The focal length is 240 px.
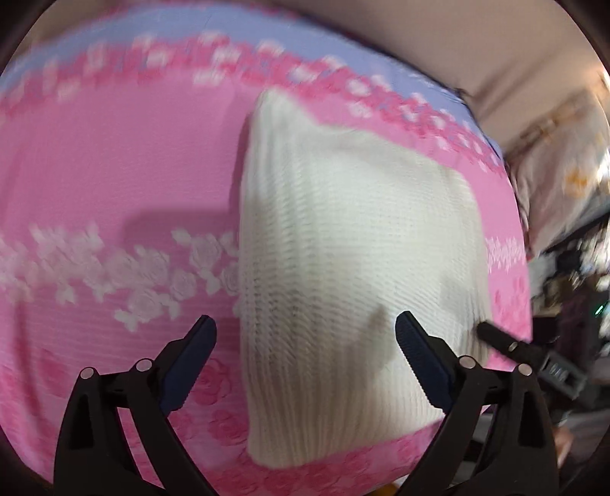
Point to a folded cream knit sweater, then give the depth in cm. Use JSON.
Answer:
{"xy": [343, 275], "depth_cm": 11.2}

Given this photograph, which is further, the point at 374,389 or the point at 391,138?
the point at 391,138

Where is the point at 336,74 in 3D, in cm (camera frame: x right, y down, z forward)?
(4.8, -25.5, 27.1)

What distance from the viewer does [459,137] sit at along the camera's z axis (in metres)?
0.380

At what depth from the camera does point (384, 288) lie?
0.119m

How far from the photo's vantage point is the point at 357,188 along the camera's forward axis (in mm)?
131

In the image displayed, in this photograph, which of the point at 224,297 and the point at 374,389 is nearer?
the point at 374,389

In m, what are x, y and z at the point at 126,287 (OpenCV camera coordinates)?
(-0.121, 0.026, 0.124)

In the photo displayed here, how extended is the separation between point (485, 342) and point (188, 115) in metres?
0.325

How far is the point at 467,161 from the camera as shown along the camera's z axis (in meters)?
0.368

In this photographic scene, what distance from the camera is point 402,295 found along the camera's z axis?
0.408 ft

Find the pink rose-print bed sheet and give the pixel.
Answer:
(95,183)

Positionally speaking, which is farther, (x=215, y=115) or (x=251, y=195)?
(x=215, y=115)

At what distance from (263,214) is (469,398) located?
11.8 cm

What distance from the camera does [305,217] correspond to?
0.115 metres

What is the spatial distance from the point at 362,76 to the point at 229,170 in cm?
29.1

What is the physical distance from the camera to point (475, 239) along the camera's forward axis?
17.6cm

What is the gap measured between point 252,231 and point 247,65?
23.8cm

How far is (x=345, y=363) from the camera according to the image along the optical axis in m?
0.103
